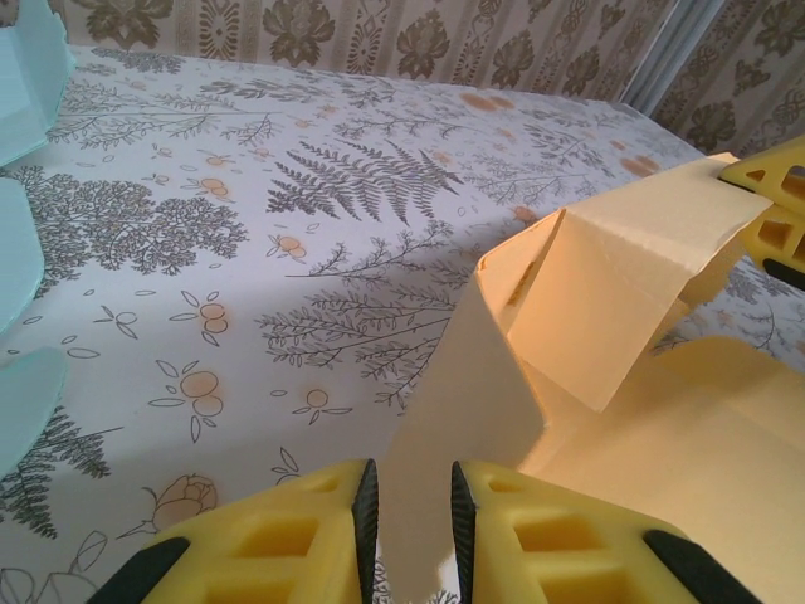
Q: Say the depth of the yellow paper box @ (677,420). In meters, please. Round it.
A: about 0.24 metres
Q: From the jaws, how far left or right is the yellow paper box? In meters, please. Round it.
A: right 0.13 metres
